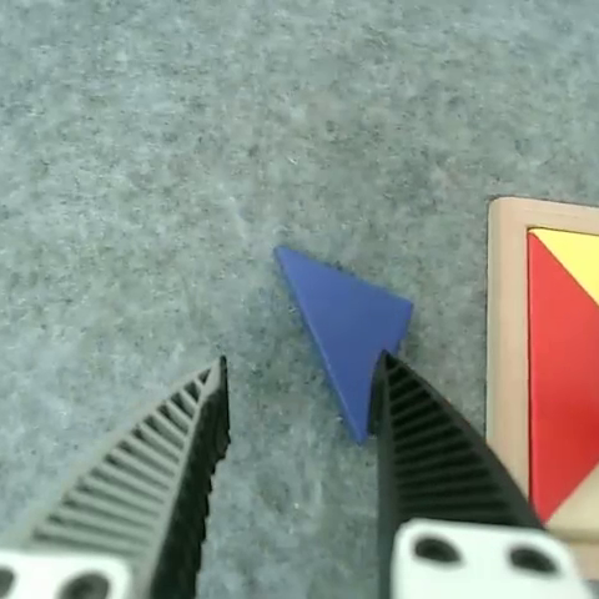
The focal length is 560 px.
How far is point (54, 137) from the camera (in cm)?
18.7
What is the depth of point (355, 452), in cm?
17.7
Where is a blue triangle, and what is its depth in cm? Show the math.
Position in the image: (347, 325)
Opposite edges: (318, 345), (411, 305)
Size in pixels = √((411 - 318)² + (345 - 305)²) = 101 px
Actual size ≈ 3.3 cm
Distance from the camera = focal length × actual size / size in pixels = 560 × 3.3 / 101 = 18.3 cm
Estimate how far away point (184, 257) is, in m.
0.184
